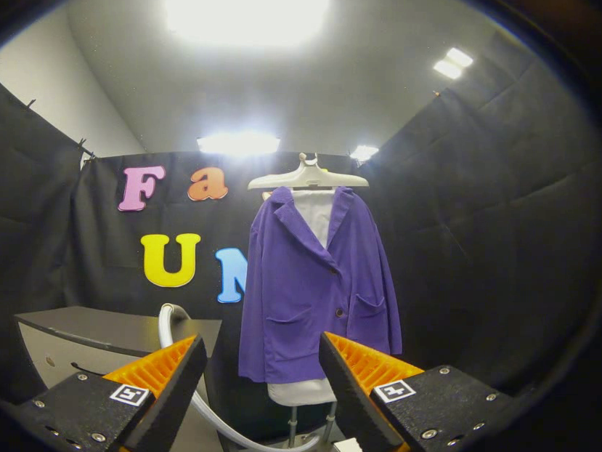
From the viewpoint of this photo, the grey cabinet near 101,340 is 0.266 metres away.
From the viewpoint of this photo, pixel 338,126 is 3.007 metres away.
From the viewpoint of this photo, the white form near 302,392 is 0.422 metres away.
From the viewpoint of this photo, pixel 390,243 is 1.227 metres away.
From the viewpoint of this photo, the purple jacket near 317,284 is 0.563 metres away.
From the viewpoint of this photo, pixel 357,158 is 1.682 metres away.
